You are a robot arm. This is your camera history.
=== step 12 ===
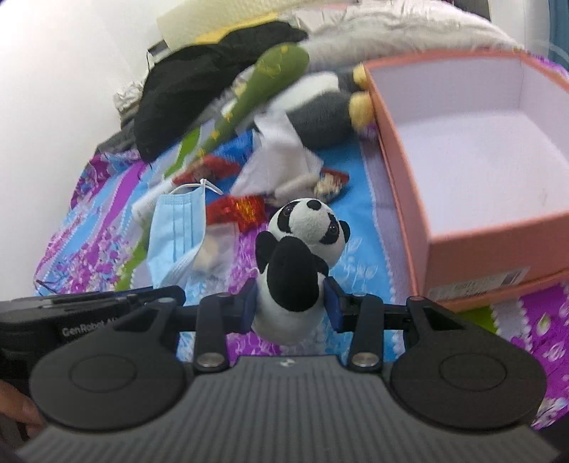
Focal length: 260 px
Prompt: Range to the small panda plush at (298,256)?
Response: 11.8 cm

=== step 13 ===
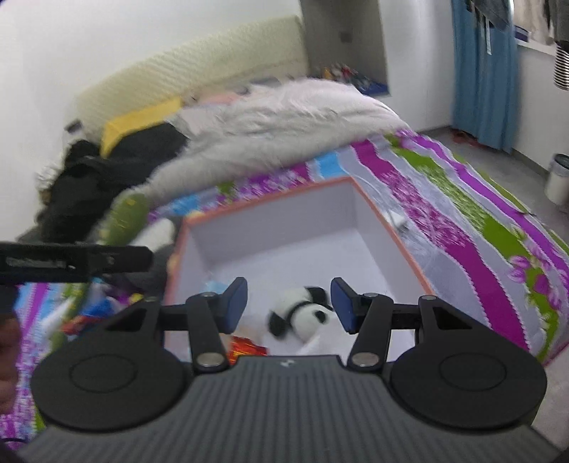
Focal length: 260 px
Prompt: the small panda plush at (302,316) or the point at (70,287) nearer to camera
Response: the small panda plush at (302,316)

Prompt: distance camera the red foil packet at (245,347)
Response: 30.0 cm

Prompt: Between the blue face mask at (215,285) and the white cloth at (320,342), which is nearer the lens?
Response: the white cloth

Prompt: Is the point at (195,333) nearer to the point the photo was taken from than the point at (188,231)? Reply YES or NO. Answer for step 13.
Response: YES

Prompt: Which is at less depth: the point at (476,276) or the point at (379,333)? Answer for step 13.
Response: the point at (379,333)

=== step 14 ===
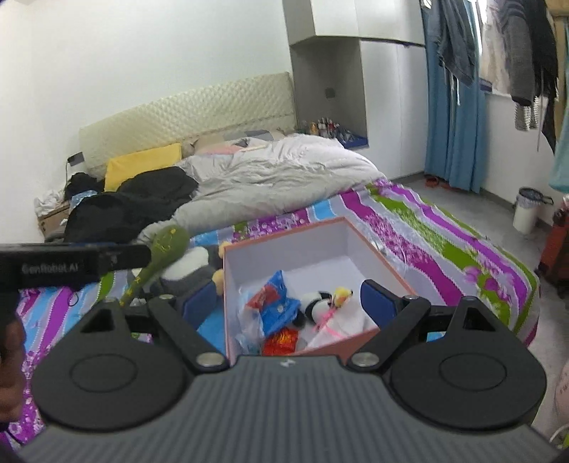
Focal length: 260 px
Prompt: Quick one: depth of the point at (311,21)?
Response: 140.6 cm

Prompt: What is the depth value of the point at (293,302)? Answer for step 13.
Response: 34.1 cm

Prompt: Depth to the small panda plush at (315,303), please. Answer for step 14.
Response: 48.9 cm

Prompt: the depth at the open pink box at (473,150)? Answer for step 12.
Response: 30.7 cm

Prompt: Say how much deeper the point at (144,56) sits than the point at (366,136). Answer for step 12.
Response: 118.8 cm

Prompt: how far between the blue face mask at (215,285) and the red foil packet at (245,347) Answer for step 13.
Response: 17.2 cm

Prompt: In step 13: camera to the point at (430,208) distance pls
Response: 49.5 cm

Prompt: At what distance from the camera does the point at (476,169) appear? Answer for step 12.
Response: 28.3 cm

